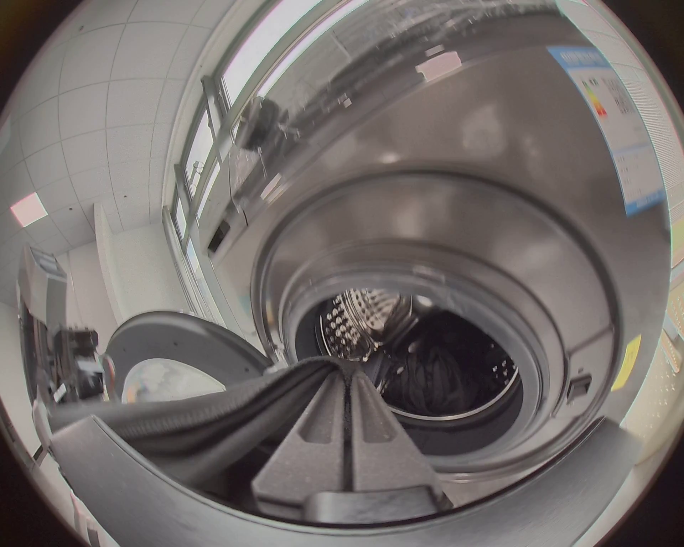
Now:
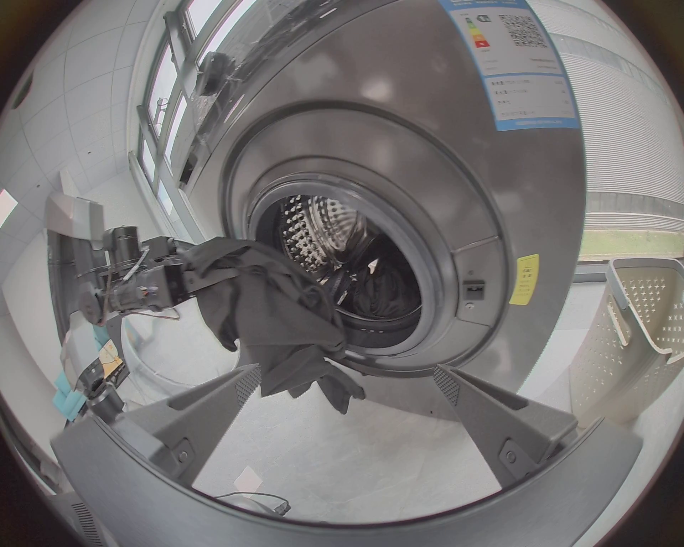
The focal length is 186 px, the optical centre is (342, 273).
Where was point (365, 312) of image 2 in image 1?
[418, 408]
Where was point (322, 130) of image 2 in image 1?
[419, 204]
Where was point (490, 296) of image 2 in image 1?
[591, 389]
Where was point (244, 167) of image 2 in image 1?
[291, 244]
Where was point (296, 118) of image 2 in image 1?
[377, 185]
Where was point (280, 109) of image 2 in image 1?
[353, 171]
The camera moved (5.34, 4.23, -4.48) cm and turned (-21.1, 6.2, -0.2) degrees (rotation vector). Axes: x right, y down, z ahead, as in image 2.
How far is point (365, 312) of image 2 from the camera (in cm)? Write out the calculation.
Same point in image 1: (418, 408)
Lens distortion: too large to triangulate
Estimated depth ~ 40.0 cm
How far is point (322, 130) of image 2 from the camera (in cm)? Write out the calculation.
Same point in image 1: (419, 204)
Lens distortion: too large to triangulate
Estimated depth ~ 13.2 cm
